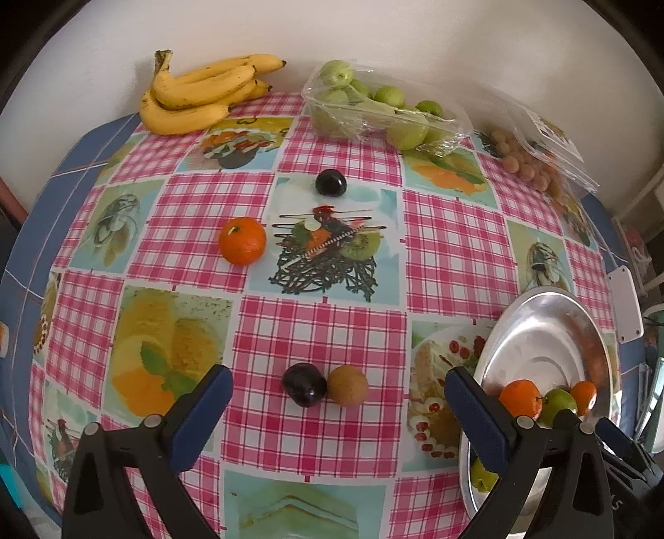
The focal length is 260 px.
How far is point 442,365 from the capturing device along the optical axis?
17.5 centimetres

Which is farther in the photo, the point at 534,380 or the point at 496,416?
the point at 534,380

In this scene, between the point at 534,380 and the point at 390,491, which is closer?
the point at 390,491

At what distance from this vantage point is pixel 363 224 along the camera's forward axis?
0.213m

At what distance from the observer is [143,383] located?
148mm

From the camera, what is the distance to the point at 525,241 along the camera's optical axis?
228mm

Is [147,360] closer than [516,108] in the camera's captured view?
Yes

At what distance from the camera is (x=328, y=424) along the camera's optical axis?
155 mm

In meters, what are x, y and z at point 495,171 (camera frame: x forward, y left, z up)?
(0.273, -0.219, 0.165)

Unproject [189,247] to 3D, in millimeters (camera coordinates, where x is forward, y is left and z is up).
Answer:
(193, 128, 38)

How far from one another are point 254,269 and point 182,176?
153 millimetres

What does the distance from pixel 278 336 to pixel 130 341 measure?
132 mm

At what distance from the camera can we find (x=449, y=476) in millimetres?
143

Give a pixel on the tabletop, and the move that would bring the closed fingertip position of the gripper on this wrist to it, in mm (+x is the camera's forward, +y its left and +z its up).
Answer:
(320, 332), offset (46, 11, 6)

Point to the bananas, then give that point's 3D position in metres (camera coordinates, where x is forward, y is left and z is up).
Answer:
[203, 93], at (0.213, 0.165, 0.247)

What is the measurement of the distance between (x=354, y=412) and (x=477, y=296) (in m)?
0.141

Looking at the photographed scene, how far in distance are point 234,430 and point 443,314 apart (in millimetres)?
177

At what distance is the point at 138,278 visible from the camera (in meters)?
0.177

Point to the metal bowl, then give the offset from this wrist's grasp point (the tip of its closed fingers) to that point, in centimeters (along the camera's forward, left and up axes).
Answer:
[535,332], offset (5.6, -19.1, -0.4)

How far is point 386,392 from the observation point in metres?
0.166
